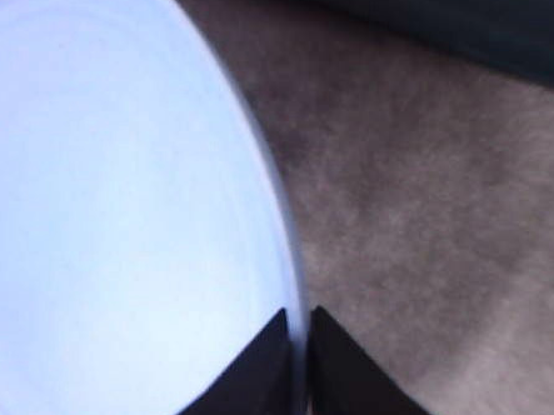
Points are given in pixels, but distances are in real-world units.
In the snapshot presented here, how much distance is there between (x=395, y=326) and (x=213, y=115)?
10.0cm

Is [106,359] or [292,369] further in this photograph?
[106,359]

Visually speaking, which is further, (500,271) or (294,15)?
(294,15)

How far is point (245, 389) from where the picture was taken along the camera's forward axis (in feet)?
0.284

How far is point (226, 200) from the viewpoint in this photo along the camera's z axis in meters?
0.133

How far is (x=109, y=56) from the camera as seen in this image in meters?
0.143

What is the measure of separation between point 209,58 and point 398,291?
11.1 centimetres

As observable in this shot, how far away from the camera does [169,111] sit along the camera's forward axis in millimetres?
137

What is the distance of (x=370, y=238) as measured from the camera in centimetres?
19.1

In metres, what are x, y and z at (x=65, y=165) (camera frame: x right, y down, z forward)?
(-0.061, -0.012, 0.166)

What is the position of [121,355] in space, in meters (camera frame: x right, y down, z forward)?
(-0.044, 0.042, 0.163)

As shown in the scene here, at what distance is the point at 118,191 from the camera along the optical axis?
0.155 meters

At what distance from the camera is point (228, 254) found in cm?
13.6

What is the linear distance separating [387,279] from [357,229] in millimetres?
20

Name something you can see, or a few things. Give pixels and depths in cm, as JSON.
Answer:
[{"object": "blue plate", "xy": [78, 216], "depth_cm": 16.7}]

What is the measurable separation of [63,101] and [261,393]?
10.9 cm

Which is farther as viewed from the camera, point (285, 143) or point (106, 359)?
point (285, 143)

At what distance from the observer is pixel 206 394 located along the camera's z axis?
0.085m
